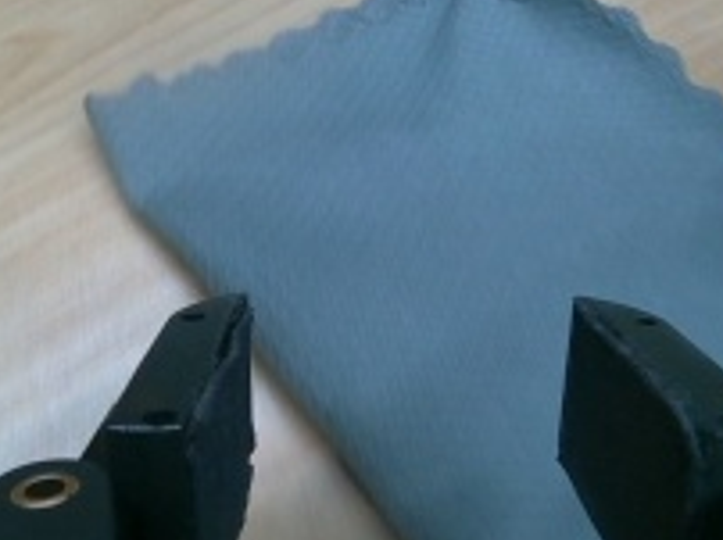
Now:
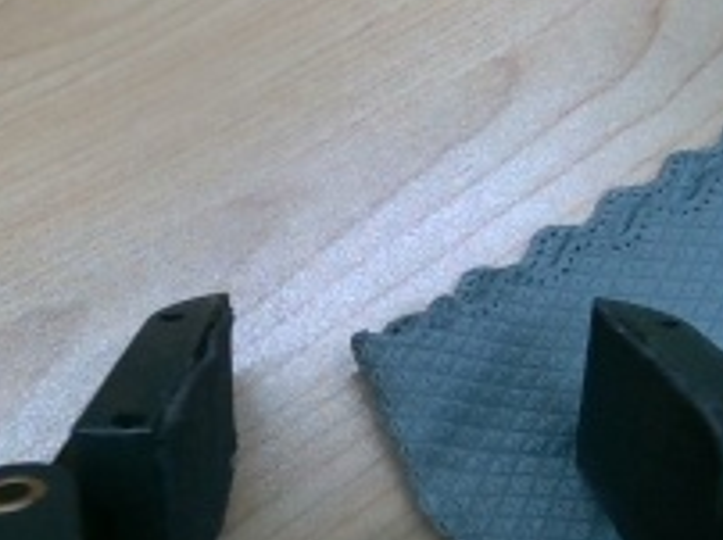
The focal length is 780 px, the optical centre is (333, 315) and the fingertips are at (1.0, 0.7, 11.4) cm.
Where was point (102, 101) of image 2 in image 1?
out of view
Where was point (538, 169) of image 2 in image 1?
[235, 20]
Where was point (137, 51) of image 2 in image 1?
out of view
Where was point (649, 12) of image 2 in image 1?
out of view
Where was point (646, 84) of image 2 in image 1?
out of view
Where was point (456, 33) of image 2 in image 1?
out of view
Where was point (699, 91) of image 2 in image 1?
out of view
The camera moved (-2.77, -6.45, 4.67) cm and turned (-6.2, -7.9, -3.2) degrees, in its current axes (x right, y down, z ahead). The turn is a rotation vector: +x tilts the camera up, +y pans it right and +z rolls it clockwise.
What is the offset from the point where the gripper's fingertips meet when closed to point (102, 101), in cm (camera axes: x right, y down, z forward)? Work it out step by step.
In image 1: out of view, so can't triangulate
Depth ≈ 13.0 cm
Right of the camera = (x - centre x) · depth / focal length = (102 - 333) · 13.0 / 780 = -3.9 cm
Down from the camera = (y - centre y) · depth / focal length = (101 - 315) · 13.0 / 780 = -3.6 cm
Offset = (right, down, depth) - fingertips = (-3.9, -3.6, 13.0) - (1.0, 0.7, 11.4) = (-4.9, -4.3, 1.6) cm
Is that point where the fingertips would close? no
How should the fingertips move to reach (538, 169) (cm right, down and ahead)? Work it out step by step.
In image 1: (235, 20)
Lens distortion: small
Without the rotation = (235, 20) rotated by (6.2, 7.9, 3.2) degrees = (361, -81)
Shift in y = -81 - 169 = -250 px
Pixels from centre = -81 - 315 = -396 px
Depth = (focal length · move down - pixels from centre · move ahead) / shift = (780 · (-6.45) - (-396) · 4.67) / (-250) = (-5031 - (-1849.32)) / (-250) = -3181.68 / (-250) = 12.7 cm
Right of the camera = (x - centre x) · depth / focal length = (538 - 333) · 12.7 / 780 = 3.3 cm
Down from the camera = (y - centre y) · depth / focal length = (169 - 315) · 12.7 / 780 = -2.4 cm
Offset = (right, down, depth) - fingertips = (3.3, -2.4, 12.7) - (1.0, 0.7, 11.4) = (2.3, -3.1, 1.3) cm
Is that point where the fingertips would close? no
